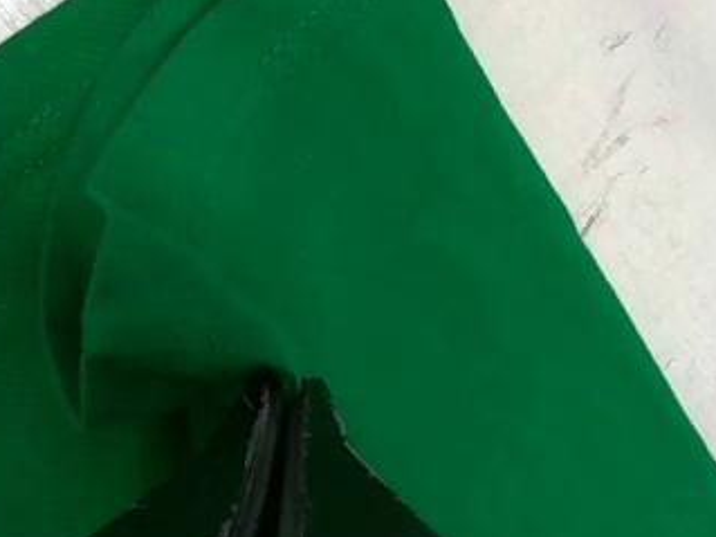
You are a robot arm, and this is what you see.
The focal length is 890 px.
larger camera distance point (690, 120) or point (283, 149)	Point (690, 120)
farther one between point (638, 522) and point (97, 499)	Point (638, 522)
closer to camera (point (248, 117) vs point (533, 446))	Point (248, 117)
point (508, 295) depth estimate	185 mm
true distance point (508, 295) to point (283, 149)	57 mm
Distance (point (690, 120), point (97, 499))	154 mm
